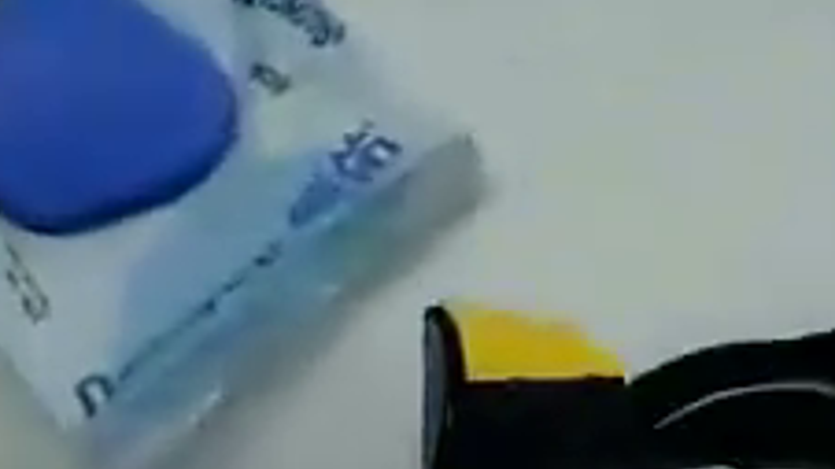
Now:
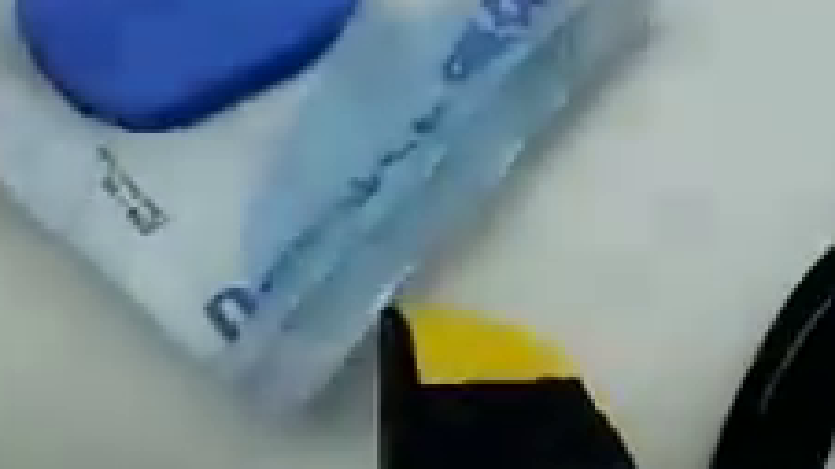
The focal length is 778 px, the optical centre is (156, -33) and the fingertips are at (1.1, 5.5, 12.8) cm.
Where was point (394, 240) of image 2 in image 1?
[228, 351]
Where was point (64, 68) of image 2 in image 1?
out of view
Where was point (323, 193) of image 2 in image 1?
[178, 306]
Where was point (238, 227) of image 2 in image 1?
[108, 324]
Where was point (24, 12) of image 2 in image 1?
out of view
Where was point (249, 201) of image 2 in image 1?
[119, 304]
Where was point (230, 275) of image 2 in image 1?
[97, 363]
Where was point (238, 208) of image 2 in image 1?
[110, 309]
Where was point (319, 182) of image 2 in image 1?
[176, 296]
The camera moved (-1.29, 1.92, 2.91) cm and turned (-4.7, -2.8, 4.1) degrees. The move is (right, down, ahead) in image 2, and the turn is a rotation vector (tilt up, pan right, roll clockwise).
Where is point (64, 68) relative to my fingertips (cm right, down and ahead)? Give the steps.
Match in image 1: out of view, so can't triangulate
Depth by eye ≈ 19.3 cm
Right of the camera = (x - centre x) · depth / focal length = (64 - 156) · 19.3 / 778 = -2.3 cm
Down from the camera = (y - centre y) · depth / focal length = (68 - (-33)) · 19.3 / 778 = 2.5 cm
Offset = (right, down, depth) - fingertips = (-2.3, 2.5, 19.3) - (1.1, 5.5, 12.8) = (-3.4, -3.0, 6.5) cm
Would closing now pinch that exact spot? no
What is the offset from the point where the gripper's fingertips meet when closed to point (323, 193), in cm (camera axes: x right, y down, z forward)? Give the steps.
Match in image 1: (178, 306)
Lens distortion: large, but it mostly cancels out here
Without the rotation = (178, 306) rotated by (4.7, 2.8, -4.1) degrees = (236, 230)
Shift in x = 236 - 323 = -87 px
Pixels from centre = 236 - 156 = 80 px
Depth = (focal length · move right - pixels from centre · move ahead) / shift = (778 · (-1.29) - 80 · 2.91) / (-87) = (-1003.62 - 232.8) / (-87) = -1236.42 / (-87) = 14.2 cm
Right of the camera ≈ 3.2 cm
Down from the camera ≈ 4.3 cm
Offset = (right, down, depth) - fingertips = (3.2, 4.3, 14.2) - (1.1, 5.5, 12.8) = (2.1, -1.2, 1.4) cm
Would closing now pinch that exact spot? maybe
